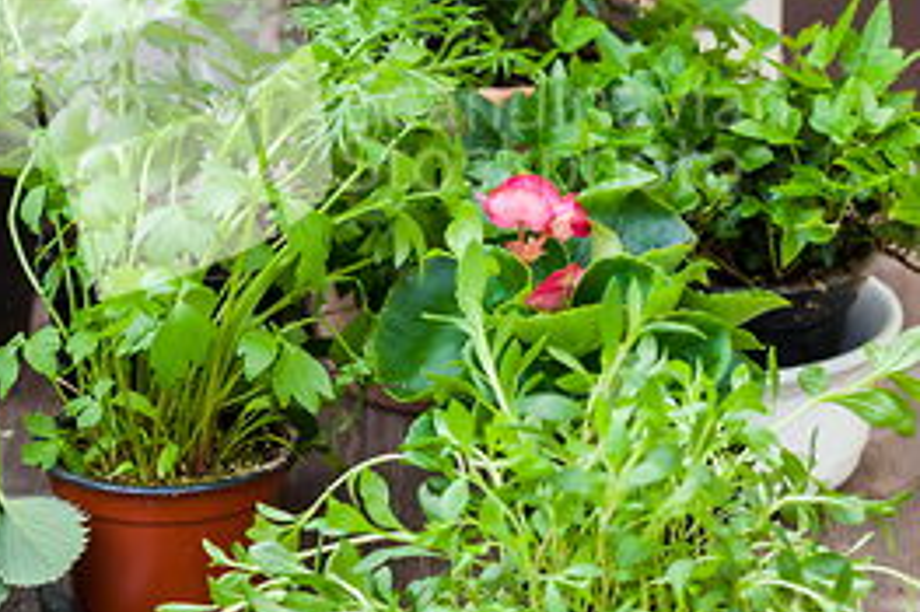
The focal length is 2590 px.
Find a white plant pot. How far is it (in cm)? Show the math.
Location: (823, 417)
Edges: (806, 463), (879, 281)
Span in pixels = sqrt((879 - 806)^2 + (463 - 281)^2) = 196 px
Actual span: about 8.3 cm
Depth = focal length * actual span / span in pixels = 2590 * 8.3 / 196 = 109.7 cm
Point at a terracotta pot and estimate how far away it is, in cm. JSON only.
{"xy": [159, 550], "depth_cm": 99.6}
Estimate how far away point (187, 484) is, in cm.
100.0
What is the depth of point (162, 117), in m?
1.04
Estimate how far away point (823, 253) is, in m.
1.10
